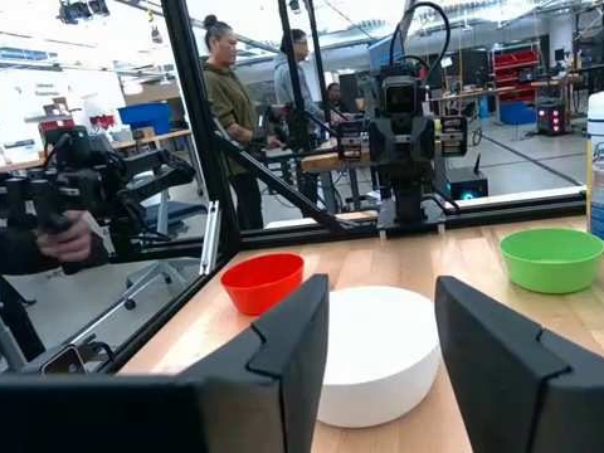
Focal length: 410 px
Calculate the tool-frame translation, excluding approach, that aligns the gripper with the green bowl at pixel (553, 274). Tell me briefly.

Shift 0.226 metres right and 0.162 metres down.

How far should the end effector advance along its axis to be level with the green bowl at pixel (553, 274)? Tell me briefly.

Looks like 0.325 metres.

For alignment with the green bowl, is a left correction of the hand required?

No.

